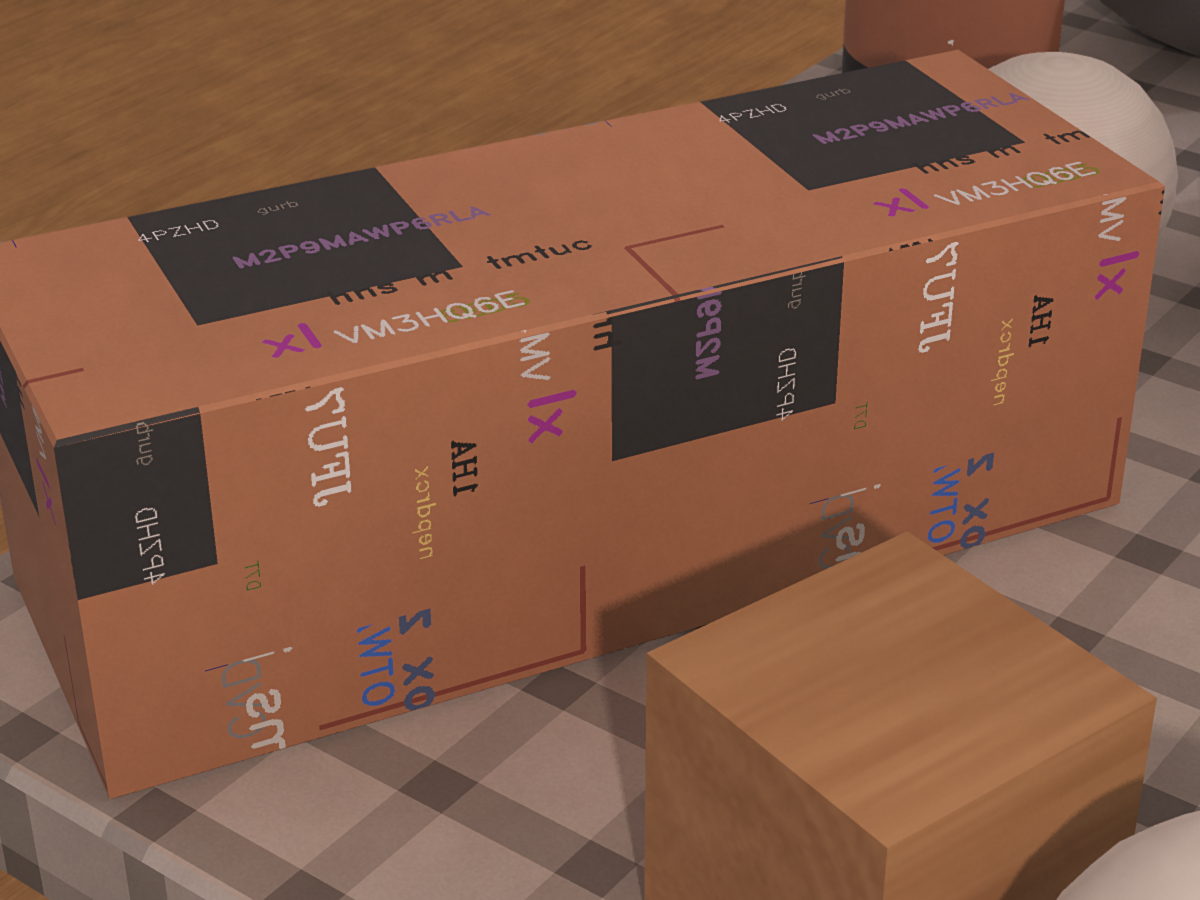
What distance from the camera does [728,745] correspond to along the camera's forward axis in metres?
0.326

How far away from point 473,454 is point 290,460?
32 mm

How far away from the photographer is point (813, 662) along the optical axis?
13.15 inches

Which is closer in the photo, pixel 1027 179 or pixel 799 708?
pixel 799 708

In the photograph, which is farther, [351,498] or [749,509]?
[749,509]

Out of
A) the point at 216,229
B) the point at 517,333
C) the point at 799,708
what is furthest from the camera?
the point at 216,229

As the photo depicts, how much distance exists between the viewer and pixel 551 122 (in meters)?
2.652

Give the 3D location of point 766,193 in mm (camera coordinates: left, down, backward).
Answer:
(-30, -47, -418)

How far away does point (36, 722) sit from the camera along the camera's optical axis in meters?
0.404

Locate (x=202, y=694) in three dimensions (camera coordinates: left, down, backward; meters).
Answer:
(0.067, 0.041, -0.384)

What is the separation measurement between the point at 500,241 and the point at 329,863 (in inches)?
4.38

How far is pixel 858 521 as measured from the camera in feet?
1.411

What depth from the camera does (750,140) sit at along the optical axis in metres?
0.437

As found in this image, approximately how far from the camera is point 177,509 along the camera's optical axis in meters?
0.363

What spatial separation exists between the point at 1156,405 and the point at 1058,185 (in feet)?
0.294

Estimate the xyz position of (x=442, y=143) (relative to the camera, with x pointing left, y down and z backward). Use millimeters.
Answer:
(179, -349, -2605)

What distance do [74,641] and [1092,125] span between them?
0.809 feet

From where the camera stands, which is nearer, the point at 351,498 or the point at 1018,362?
the point at 351,498

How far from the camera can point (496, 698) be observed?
409 millimetres

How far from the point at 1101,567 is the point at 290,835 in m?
0.166

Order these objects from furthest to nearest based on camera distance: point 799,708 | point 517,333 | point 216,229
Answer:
point 216,229 > point 517,333 > point 799,708

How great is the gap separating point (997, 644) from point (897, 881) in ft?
0.153

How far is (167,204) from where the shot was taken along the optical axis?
2.479 metres
